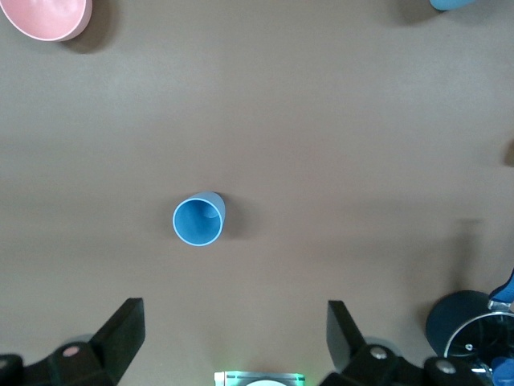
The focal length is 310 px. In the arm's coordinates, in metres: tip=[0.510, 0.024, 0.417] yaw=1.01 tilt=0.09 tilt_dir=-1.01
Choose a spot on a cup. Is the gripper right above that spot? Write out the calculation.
Cup: at (198, 216)
Going straight down, the gripper lands at: (259, 181)
Offset right in the picture: about -0.111 m
Offset up in the picture: about -0.059 m
Picture right, in the arm's axes = (cos(yaw), sin(yaw)) = (cos(1.01), sin(1.01)) = (0.532, 0.847)
Picture up, in the arm's axes = (-sin(yaw), cos(yaw)) = (-0.847, 0.532)
Move = offset right * picture right + offset up * picture up = -0.111 * (0.532, 0.847) + (-0.059) * (-0.847, 0.532) = (-0.009, -0.125) m
Goal = tip + move = (0.510, 0.024) + (-0.009, -0.125) = (0.501, -0.101) m
Length of the move = sqrt((-0.009)^2 + (-0.125)^2) = 0.125 m
Lined up (within 0.02 m)? 0.125 >= 0.02, so no
